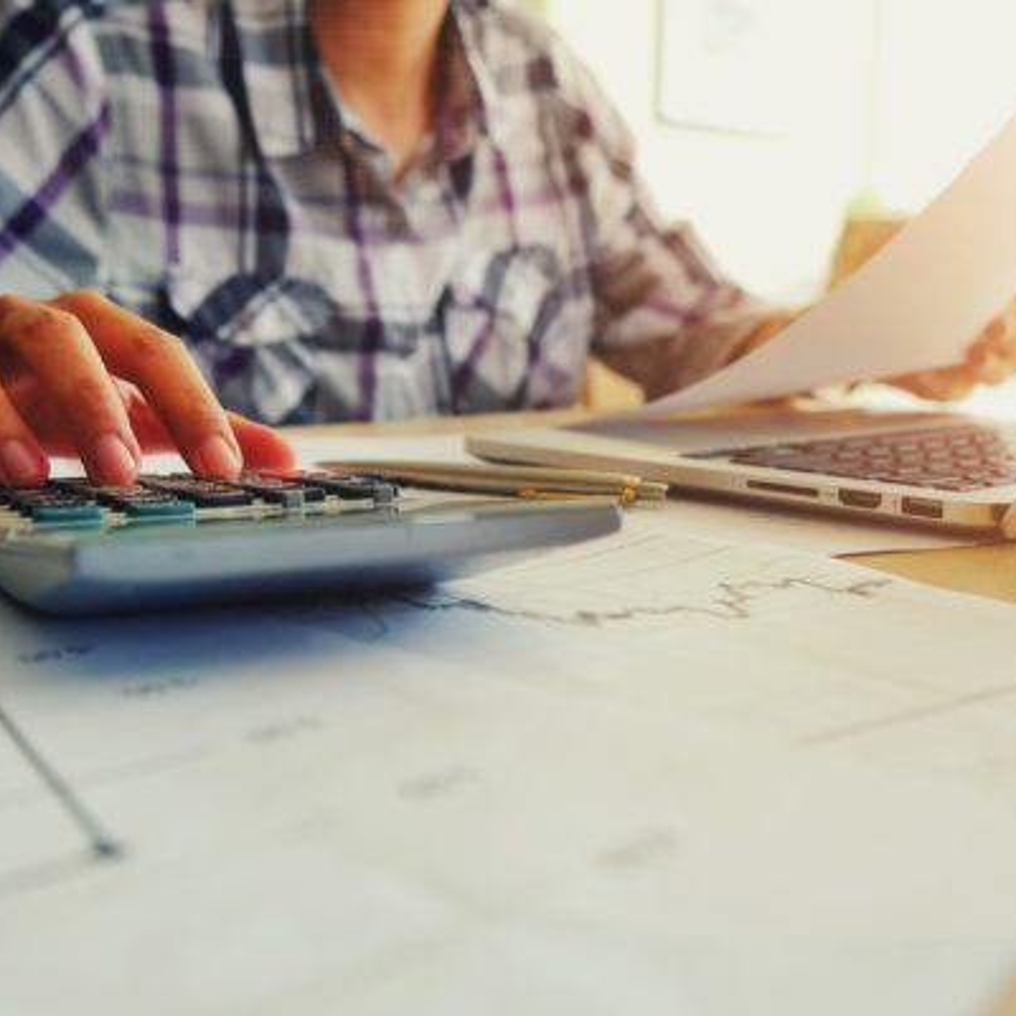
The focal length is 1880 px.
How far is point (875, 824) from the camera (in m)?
0.405
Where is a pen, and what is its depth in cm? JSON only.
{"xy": [511, 478], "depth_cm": 67.7}
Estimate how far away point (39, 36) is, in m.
1.096
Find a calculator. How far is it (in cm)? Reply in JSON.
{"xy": [240, 537], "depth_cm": 48.1}
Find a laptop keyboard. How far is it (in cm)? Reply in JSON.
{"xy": [918, 455], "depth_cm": 74.4}
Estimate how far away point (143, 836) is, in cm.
40.0
